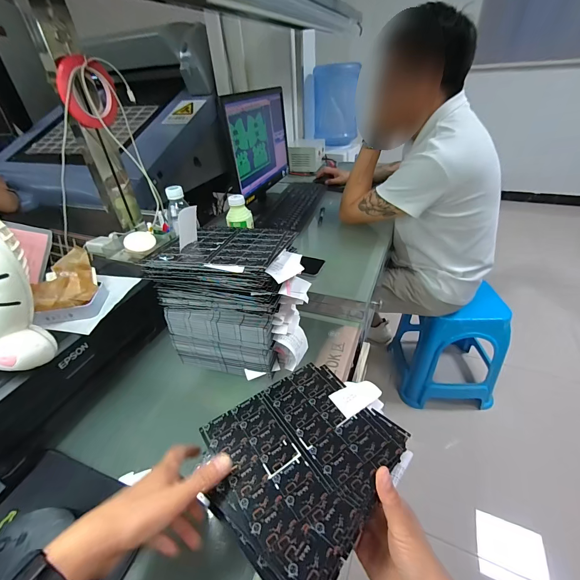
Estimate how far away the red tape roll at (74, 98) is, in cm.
57.6
